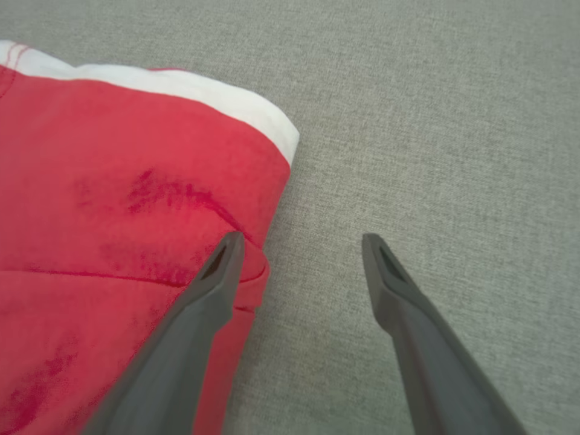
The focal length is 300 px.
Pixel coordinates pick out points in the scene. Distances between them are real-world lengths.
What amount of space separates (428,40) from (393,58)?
27mm

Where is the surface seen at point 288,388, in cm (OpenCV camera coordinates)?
(-0.1, 7.2, 12.5)

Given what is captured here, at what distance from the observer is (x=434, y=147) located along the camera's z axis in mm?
149

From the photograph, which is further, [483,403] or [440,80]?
[440,80]

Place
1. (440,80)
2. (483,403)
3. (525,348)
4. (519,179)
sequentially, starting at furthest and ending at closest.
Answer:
(440,80), (519,179), (525,348), (483,403)

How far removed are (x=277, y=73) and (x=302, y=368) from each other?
0.156 m

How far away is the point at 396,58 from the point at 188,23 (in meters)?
0.137

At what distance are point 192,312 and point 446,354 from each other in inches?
2.32

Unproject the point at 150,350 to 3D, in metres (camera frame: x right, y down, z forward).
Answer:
(-0.030, 0.029, 0.064)

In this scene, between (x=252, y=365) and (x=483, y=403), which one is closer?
(x=483, y=403)

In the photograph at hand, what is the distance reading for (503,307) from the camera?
0.125 metres

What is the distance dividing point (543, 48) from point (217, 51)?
0.195 m

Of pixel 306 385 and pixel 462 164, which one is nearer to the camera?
pixel 306 385

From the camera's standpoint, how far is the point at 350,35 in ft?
0.591

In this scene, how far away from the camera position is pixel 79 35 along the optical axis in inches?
7.98

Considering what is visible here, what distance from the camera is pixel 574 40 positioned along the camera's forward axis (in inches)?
6.66

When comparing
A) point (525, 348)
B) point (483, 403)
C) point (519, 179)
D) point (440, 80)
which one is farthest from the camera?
point (440, 80)

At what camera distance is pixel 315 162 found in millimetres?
152

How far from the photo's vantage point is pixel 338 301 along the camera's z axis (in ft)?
0.432

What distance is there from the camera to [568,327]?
121 millimetres

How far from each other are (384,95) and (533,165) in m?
0.082

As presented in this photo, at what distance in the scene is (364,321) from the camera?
0.421ft

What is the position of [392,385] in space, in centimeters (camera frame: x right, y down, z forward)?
(4.2, 6.9, 12.1)
